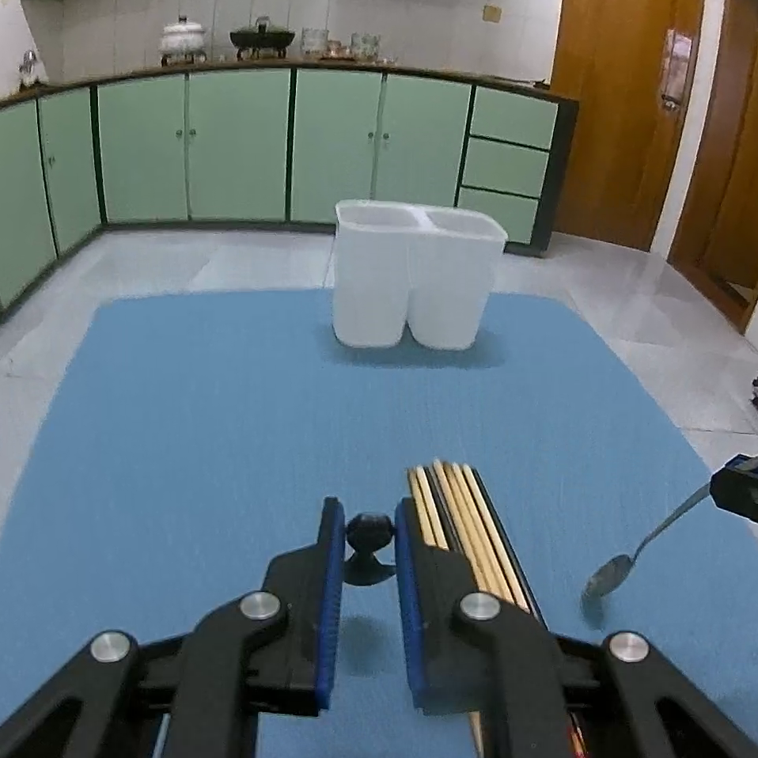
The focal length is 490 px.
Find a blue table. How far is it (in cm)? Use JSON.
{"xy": [208, 433], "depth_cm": 35.7}
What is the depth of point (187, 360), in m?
0.427
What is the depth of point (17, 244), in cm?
139.2
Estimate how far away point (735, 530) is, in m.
0.314
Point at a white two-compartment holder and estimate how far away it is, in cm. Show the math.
Position in the image: (414, 282)
Endpoints: (331, 271), (494, 285)
Size in pixels = sqrt((494 - 331)^2 + (285 - 271)^2) = 164 px
Physical size: about 15.1 cm
Distance = focal length * physical size / size in pixels = 490 * 15.1 / 164 = 45.1 cm
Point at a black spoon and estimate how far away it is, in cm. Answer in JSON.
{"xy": [370, 536], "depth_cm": 13.3}
